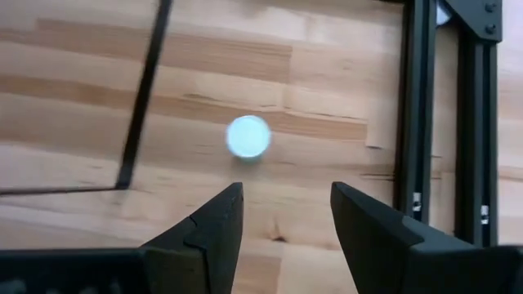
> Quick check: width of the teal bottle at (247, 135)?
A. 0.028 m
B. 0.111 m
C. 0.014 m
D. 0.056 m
A.
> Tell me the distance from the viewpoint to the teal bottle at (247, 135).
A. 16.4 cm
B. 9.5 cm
A.
